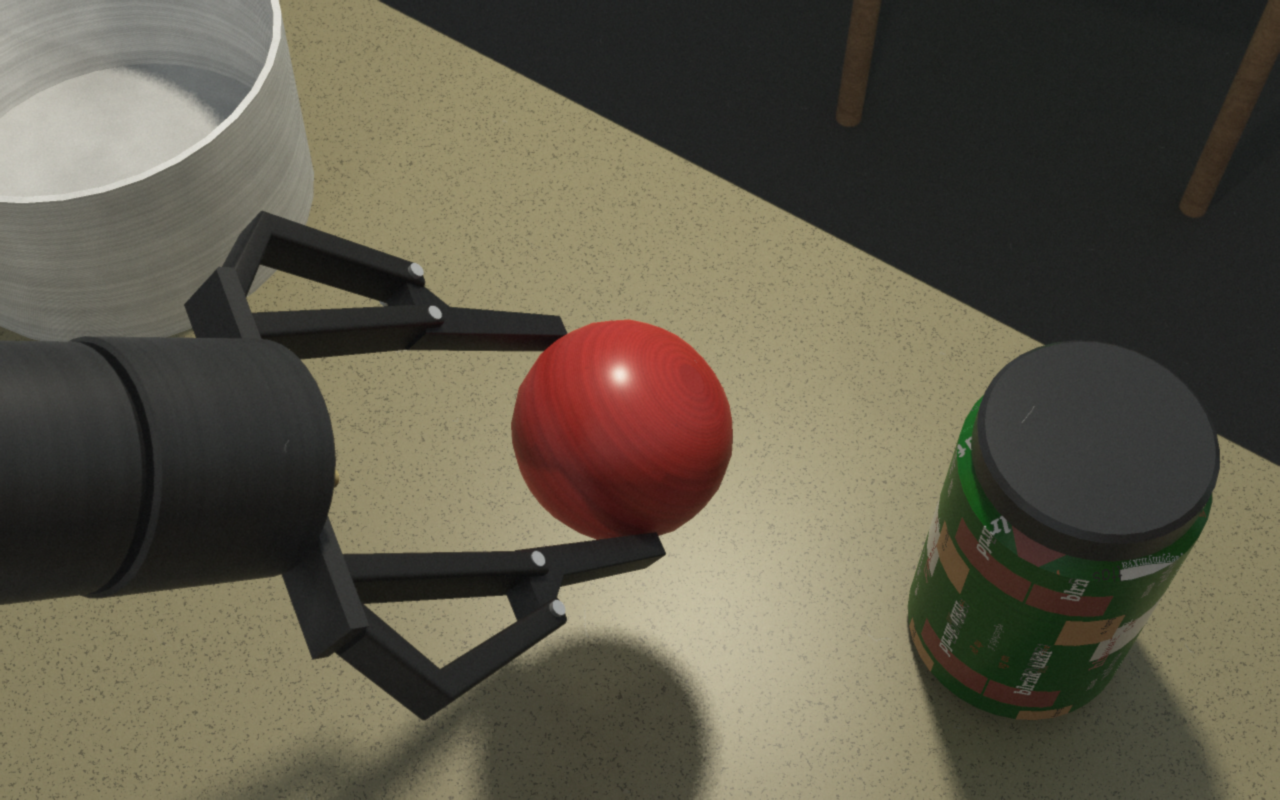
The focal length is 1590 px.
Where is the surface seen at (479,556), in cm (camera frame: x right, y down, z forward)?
(-4.3, 4.2, 42.7)

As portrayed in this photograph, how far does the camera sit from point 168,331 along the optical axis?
667 millimetres

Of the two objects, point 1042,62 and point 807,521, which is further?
point 1042,62

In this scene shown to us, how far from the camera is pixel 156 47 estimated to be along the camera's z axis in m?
0.744

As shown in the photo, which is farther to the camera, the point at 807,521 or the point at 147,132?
the point at 147,132

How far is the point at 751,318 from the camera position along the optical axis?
2.218ft

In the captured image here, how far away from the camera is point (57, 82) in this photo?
744 millimetres

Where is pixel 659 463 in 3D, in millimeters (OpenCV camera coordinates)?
(6, 19, 473)

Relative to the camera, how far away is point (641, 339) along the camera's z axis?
486 mm

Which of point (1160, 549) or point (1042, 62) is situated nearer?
point (1160, 549)

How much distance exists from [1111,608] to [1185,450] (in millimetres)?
55

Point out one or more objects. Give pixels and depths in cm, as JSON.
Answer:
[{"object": "jar", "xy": [1060, 526], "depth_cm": 46.9}]

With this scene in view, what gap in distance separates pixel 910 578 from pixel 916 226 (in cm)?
111.6

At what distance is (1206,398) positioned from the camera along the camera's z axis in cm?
156.0

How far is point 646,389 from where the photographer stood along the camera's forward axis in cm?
47.4

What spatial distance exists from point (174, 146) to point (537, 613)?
15.18 inches

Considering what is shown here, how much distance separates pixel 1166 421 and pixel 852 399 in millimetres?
181

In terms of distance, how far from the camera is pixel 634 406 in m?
0.471
